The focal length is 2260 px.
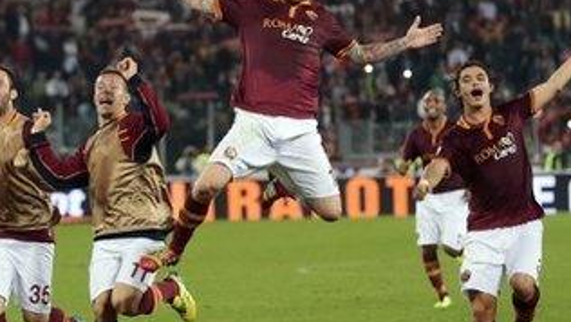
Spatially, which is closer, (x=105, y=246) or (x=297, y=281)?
(x=105, y=246)

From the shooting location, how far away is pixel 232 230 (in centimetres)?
4119

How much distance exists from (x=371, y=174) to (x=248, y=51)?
28.2 metres

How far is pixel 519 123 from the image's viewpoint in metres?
15.9

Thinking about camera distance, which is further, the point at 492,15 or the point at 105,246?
the point at 492,15

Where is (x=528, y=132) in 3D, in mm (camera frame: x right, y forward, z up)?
(4768, 44602, 551)

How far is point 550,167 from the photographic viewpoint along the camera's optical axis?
44.8 meters

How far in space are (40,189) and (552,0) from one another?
36802mm

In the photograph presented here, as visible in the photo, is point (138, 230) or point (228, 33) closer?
point (138, 230)

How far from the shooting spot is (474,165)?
15.9 metres

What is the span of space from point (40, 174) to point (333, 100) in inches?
1241

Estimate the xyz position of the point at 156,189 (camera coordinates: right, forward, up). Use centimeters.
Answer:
(-93, 1625, -20)

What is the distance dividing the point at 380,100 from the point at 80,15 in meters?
8.06

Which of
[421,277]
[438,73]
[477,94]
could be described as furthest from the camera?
[438,73]

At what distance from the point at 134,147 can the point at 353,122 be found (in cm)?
2922

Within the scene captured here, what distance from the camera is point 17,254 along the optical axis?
54.7 feet

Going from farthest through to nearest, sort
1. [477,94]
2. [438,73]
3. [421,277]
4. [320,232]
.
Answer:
[438,73]
[320,232]
[421,277]
[477,94]

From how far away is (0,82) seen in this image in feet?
53.4

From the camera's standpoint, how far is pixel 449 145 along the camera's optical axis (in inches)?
626

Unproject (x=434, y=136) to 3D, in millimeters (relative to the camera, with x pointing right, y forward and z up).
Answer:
(1609, 24514, 264)

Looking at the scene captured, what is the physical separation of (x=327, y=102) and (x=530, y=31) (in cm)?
589

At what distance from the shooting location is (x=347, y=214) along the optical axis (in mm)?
44596

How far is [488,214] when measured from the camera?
16.0 m
